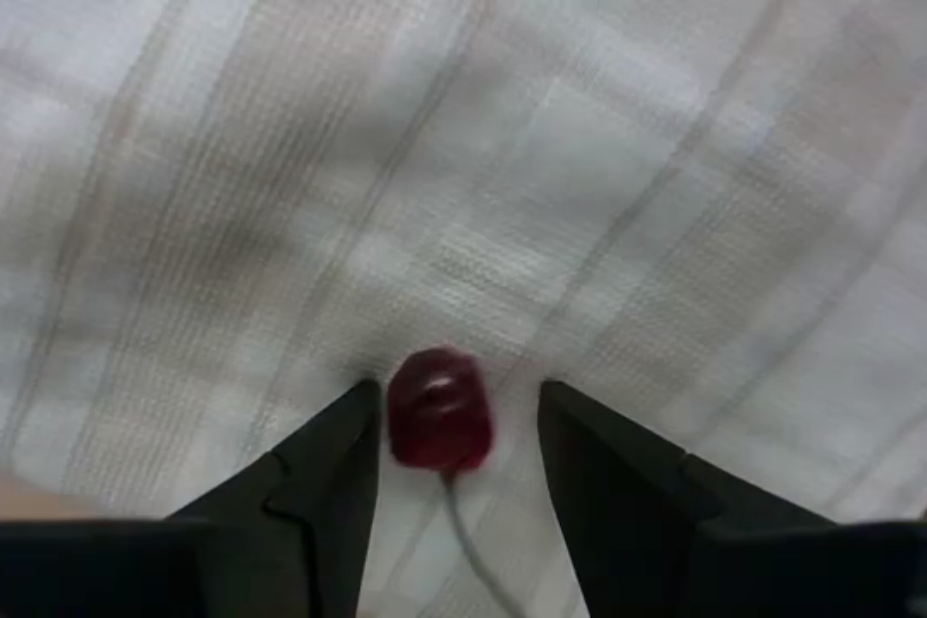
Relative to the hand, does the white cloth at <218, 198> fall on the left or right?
left
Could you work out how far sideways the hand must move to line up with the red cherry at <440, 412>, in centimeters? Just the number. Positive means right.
-0.6
